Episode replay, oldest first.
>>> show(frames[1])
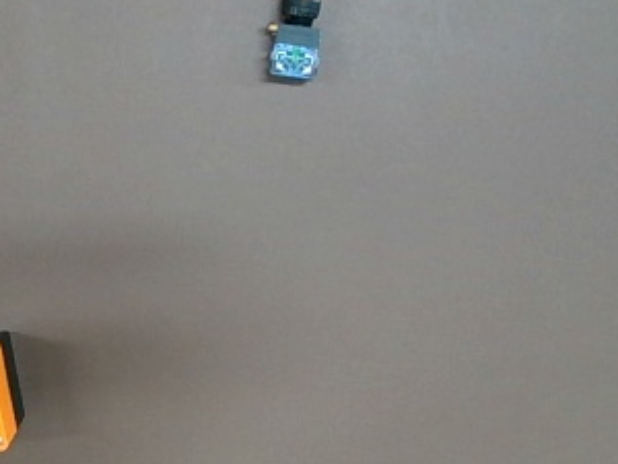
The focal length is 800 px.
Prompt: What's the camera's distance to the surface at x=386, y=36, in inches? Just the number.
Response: 24.8

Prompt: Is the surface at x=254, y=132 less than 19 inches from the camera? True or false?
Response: False.

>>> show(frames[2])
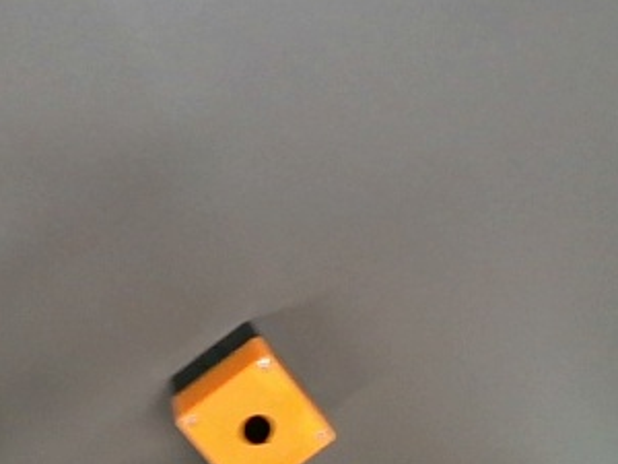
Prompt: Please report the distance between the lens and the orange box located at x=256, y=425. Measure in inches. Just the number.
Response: 20.6

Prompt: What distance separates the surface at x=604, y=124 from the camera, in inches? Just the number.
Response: 23.1

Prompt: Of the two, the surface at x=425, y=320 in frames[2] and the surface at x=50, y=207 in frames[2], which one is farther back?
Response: surface at x=425, y=320 in frames[2]

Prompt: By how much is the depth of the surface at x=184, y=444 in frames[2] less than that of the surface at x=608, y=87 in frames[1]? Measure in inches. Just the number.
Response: 3.5

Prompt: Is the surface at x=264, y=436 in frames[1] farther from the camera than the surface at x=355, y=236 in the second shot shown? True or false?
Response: True.

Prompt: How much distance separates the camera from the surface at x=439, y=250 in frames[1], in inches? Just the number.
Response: 26.1

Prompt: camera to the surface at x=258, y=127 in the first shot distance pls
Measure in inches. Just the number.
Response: 24.7

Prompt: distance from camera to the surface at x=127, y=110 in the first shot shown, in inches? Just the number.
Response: 24.1

